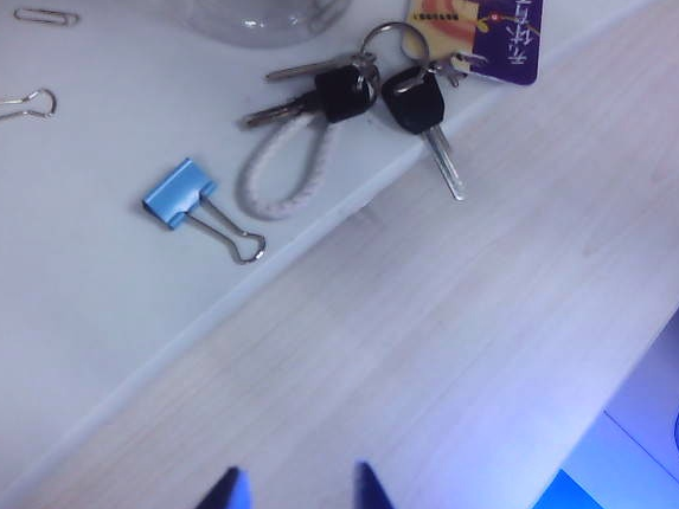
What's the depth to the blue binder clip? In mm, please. around 213 mm
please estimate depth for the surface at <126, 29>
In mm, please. around 247 mm
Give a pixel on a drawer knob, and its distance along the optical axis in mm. I'd need a view that shows the drawer knob, and this one doesn't.
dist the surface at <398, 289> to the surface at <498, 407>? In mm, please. around 77 mm
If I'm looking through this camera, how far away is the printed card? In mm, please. around 271 mm
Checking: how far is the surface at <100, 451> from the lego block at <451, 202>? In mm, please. This photo doesn't show any lego block.
